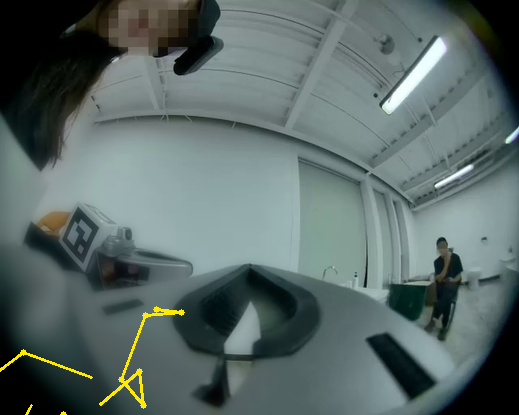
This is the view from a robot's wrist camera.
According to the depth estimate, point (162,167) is 1.11 m from the camera.
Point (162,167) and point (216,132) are 0.78 m apart.
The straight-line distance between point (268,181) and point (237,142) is 0.64 m.
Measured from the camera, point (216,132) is 1.40 m away.
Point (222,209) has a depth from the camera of 1.11 m.
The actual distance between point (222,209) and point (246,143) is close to 0.89 m.
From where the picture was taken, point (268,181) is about 1.31 m away.
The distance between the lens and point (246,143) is 1.43 m.
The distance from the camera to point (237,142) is 1.41 m.
